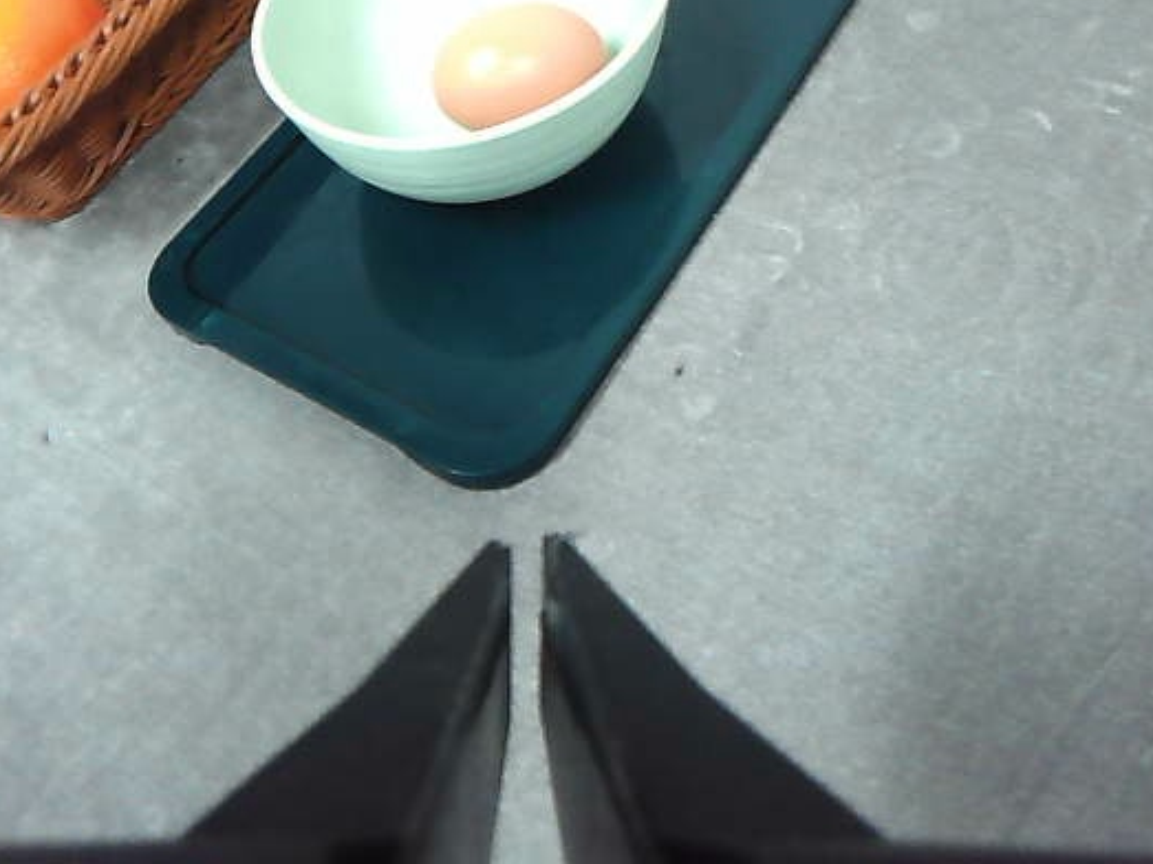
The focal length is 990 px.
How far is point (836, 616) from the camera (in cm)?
25.0
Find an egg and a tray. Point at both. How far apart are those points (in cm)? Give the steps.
Egg: pixel (516, 65), depth ≈ 31.0 cm
Tray: pixel (505, 338), depth ≈ 30.7 cm
Difference across the image ≈ 8.5 cm
Depth difference = 31.0 - 30.7 = 0.3 cm
Total distance = √(difference across the image² + depth difference²) = √(8.5² + 0.3²) = 8.5 cm
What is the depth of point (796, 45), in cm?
34.6
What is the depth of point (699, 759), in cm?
7.6
